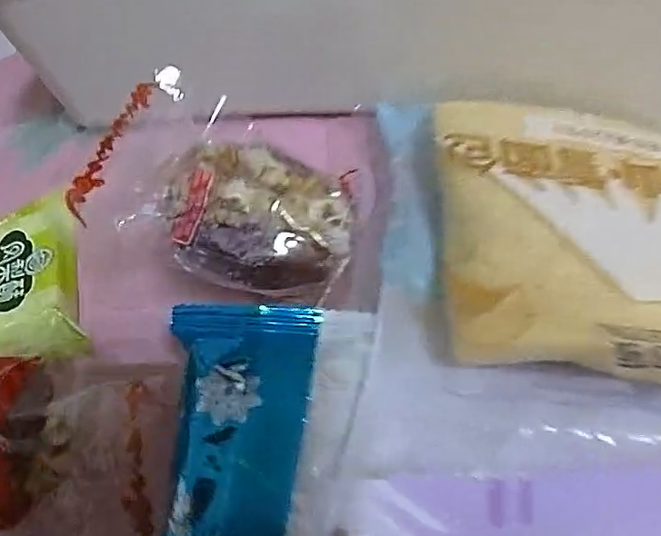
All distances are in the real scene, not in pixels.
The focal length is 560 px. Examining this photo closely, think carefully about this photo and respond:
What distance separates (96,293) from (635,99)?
195 millimetres

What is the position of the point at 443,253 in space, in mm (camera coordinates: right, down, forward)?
(32, -5, 157)

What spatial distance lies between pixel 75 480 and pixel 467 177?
13.1cm

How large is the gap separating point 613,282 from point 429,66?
3.62 inches

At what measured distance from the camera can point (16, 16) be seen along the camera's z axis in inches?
6.43

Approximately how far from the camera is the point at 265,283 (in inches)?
5.69

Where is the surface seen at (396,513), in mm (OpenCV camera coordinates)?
(17, 57, 123)

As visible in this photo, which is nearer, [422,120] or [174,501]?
[174,501]

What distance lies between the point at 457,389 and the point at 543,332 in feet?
0.10

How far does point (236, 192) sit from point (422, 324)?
0.199 ft

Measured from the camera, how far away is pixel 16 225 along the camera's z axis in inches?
6.86

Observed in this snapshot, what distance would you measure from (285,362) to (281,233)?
0.118 feet

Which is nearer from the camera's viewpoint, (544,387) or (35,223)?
(544,387)

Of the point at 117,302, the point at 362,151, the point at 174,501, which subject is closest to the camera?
the point at 174,501

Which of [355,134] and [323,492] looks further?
[355,134]

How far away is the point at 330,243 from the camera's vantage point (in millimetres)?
149

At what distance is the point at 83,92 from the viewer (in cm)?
20.1

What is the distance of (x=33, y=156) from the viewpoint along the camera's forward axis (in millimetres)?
225

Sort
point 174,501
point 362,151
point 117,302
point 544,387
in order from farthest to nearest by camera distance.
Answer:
point 362,151 → point 117,302 → point 544,387 → point 174,501

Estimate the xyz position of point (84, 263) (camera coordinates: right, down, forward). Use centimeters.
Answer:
(-8.4, -0.4, 18.0)

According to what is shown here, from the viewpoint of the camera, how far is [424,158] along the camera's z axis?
17.6 cm

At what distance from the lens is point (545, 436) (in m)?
0.13

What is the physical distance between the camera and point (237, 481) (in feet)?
0.36
